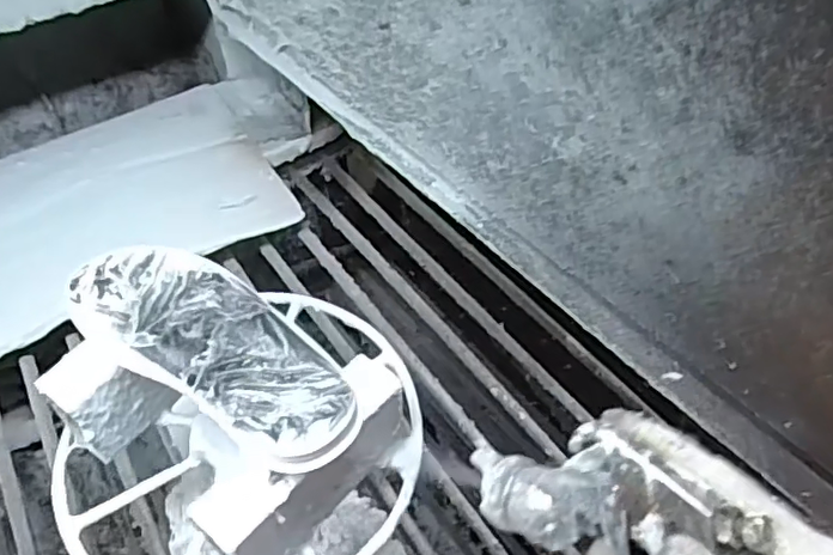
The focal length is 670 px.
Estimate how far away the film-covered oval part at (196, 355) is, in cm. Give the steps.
Opposite edges: (91, 260), (353, 441)
True size ≈ 20.8 cm
Size in the image = √((353 - 91)² + (441 - 260)²) = 318 px
Distance from the camera = focal length × true size / size in the image = 670 × 20.8 / 318 = 43.8 cm
